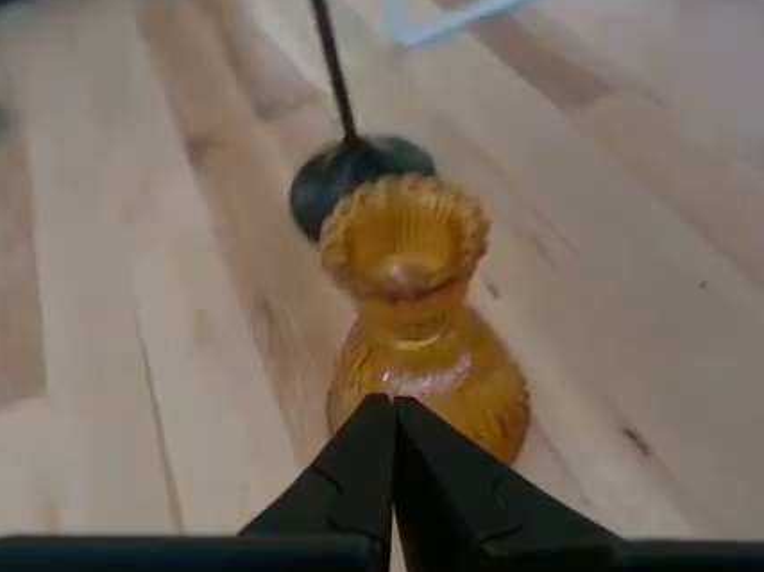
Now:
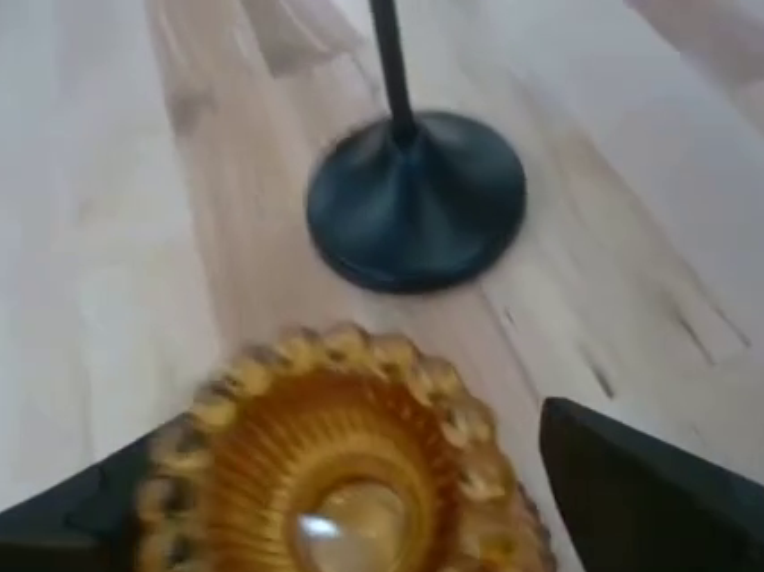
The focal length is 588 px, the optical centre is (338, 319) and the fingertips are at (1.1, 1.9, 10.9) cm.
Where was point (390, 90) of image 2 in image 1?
[343, 119]
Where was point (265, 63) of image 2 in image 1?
[254, 113]
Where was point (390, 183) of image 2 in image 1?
[345, 175]
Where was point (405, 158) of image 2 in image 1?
[354, 157]
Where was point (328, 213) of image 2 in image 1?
[305, 202]
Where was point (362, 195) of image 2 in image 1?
[326, 186]
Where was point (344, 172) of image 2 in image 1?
[314, 174]
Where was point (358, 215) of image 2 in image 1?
[326, 200]
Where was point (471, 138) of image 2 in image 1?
[399, 147]
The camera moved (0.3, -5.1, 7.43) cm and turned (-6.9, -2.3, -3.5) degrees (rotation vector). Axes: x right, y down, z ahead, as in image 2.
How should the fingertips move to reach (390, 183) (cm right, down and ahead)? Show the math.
In image 1: (345, 175)
Lens distortion: small
Without the rotation = (345, 175) rotated by (6.9, 2.3, 3.5) degrees = (381, 98)
Shift in y = 98 - 183 = -85 px
Pixels from centre = 98 - 319 = -221 px
Depth = (focal length · move down - pixels from centre · move ahead) / shift = (588 · (-5.1) - (-221) · 7.43) / (-85) = (-2998.8 - (-1642.03)) / (-85) = -1356.77 / (-85) = 16.0 cm
Right of the camera = (x - centre x) · depth / focal length = (390 - 338) · 16.0 / 588 = 1.4 cm
Down from the camera = (y - centre y) · depth / focal length = (183 - 319) · 16.0 / 588 = -3.7 cm
Offset = (right, down, depth) - fingertips = (1.4, -3.7, 16.0) - (1.1, 1.9, 10.9) = (0.3, -5.6, 5.1) cm
Would the fingertips close on that exact spot? no
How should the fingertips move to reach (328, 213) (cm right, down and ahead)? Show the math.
In image 1: (305, 202)
Lens distortion: small
Without the rotation = (305, 202) rotated by (6.9, 2.3, 3.5) degrees = (338, 125)
Shift in y = 125 - 213 = -88 px
Pixels from centre = 125 - 319 = -194 px
Depth = (focal length · move down - pixels from centre · move ahead) / shift = (588 · (-5.1) - (-194) · 7.43) / (-88) = (-2998.8 - (-1441.42)) / (-88) = -1557.38 / (-88) = 17.7 cm
Right of the camera = (x - centre x) · depth / focal length = (328 - 338) · 17.7 / 588 = -0.3 cm
Down from the camera = (y - centre y) · depth / focal length = (213 - 319) · 17.7 / 588 = -3.2 cm
Offset = (right, down, depth) - fingertips = (-0.3, -3.2, 17.7) - (1.1, 1.9, 10.9) = (-1.4, -5.1, 6.8) cm
Would the fingertips close on that exact spot? no
